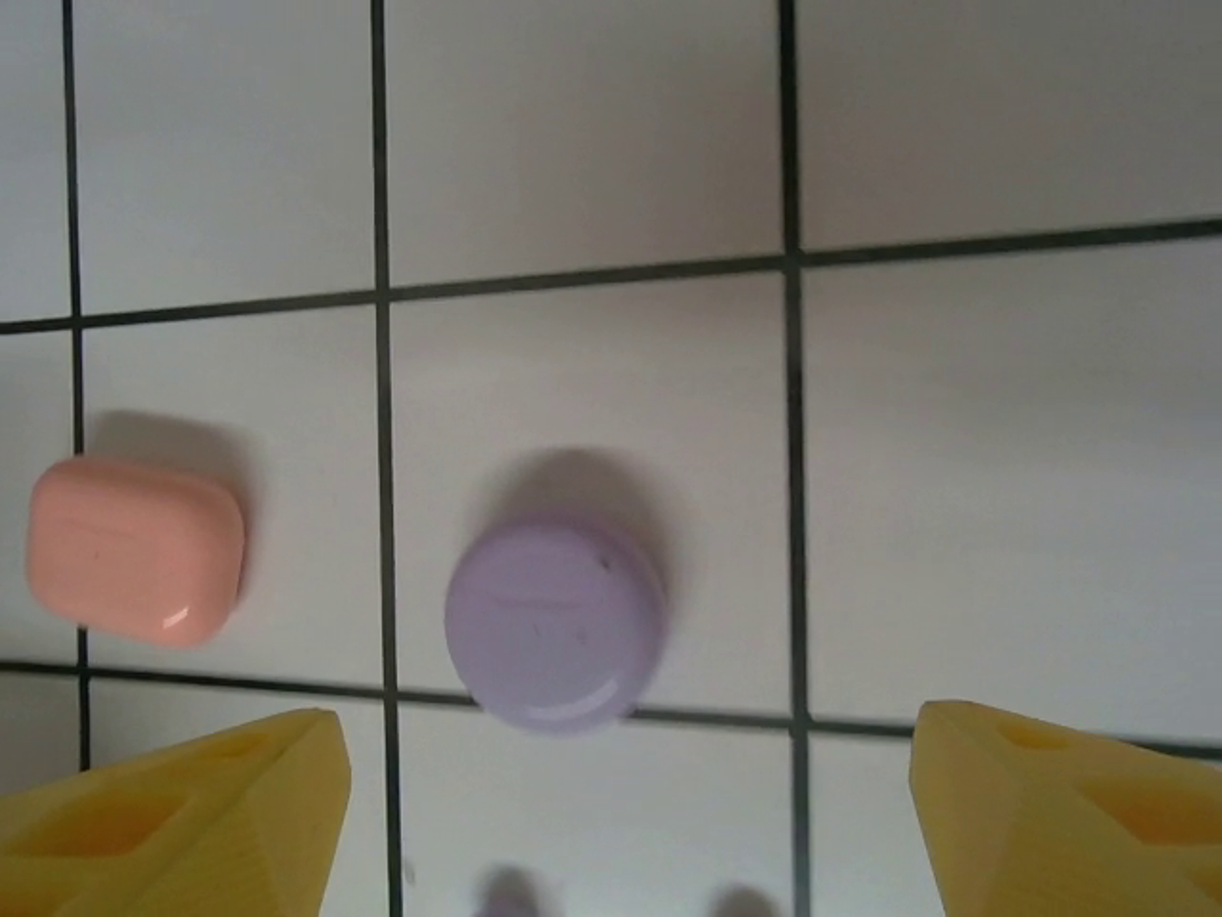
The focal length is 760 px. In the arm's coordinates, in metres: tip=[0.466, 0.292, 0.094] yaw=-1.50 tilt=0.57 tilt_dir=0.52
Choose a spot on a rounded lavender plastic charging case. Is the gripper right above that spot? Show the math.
Rounded lavender plastic charging case: at (554, 602)
Where the gripper would land: (717, 636)
Offset right in the picture ≈ -0.030 m
Offset up in the picture ≈ 0.009 m
Picture right, in the arm's axes = (cos(yaw), sin(yaw)) = (cos(-1.50), sin(-1.50)) = (0.071, -0.997)
Picture up, in the arm's axes = (-sin(yaw), cos(yaw)) = (0.997, 0.071)
Move = offset right × picture right + offset up × picture up = -0.030 × (0.071, -0.997) + 0.009 × (0.997, 0.071) = (0.007, 0.031) m
Target = tip + move = (0.466, 0.292) + (0.007, 0.031) = (0.473, 0.323) m
Distance to move = √(0.007² + 0.031²) = 0.032 m
Lined up (within 0.02 m)? 0.032 ≥ 0.02, so no
